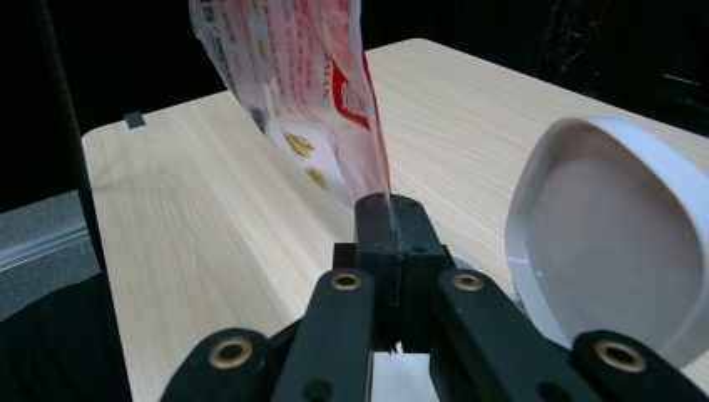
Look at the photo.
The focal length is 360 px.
Judging from the image, how far is the lid @ <611, 235> from the point at <216, 275>? No need to be exact.
~27 cm.
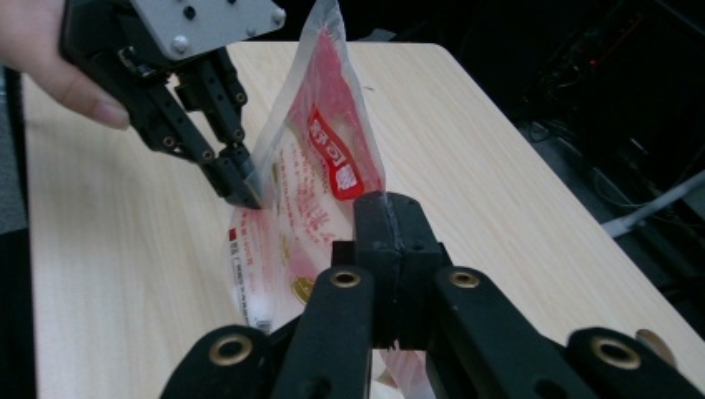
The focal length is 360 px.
Judging from the image, how far is the point at <288, 54> from the point at <654, 117>? No need to be exact.
~151 cm.
